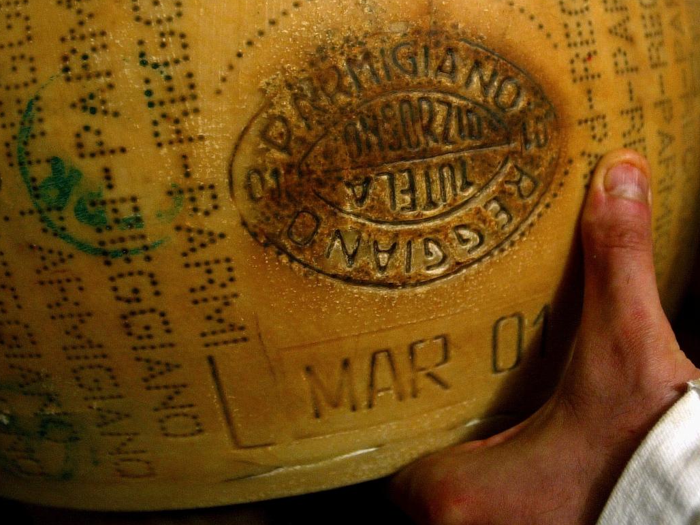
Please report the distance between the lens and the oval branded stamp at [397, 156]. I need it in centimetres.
32.2 centimeters.
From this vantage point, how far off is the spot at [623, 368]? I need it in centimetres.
34.4 centimeters.
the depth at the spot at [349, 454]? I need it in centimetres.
36.5 centimeters.
